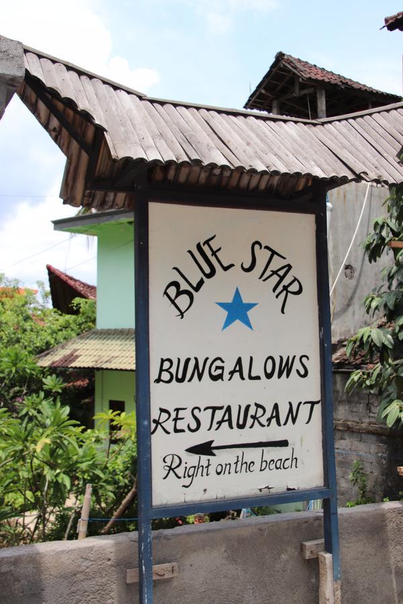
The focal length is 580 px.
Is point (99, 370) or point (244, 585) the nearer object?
point (244, 585)

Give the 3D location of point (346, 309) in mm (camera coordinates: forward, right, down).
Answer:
(8359, 2093, 111)

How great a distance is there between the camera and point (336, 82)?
1345 centimetres

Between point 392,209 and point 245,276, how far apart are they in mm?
3106

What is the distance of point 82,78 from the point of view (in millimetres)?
3549

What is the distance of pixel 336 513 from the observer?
3.92 metres

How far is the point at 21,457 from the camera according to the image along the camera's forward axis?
492 cm

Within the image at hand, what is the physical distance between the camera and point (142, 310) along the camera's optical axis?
3.55m

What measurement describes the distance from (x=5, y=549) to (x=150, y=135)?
2532 millimetres

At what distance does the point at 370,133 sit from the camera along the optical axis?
14.4 ft

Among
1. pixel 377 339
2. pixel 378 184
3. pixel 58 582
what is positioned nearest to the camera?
pixel 58 582

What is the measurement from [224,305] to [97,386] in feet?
34.8

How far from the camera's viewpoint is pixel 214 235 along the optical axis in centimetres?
381

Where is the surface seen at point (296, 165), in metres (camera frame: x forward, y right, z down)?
(3.58, 0.59, -0.84)

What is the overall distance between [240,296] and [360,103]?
12.4 meters

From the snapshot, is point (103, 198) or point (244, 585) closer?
point (244, 585)

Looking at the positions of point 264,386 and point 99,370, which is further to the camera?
point 99,370

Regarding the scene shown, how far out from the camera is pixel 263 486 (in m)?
3.79

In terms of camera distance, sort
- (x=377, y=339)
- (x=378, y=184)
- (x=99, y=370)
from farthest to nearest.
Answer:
(x=99, y=370) > (x=377, y=339) > (x=378, y=184)

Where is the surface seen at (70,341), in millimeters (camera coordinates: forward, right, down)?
(13773, -3113, 948)

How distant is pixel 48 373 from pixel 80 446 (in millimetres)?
7013

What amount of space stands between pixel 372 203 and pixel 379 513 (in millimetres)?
5429

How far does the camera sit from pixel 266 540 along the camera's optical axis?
152 inches
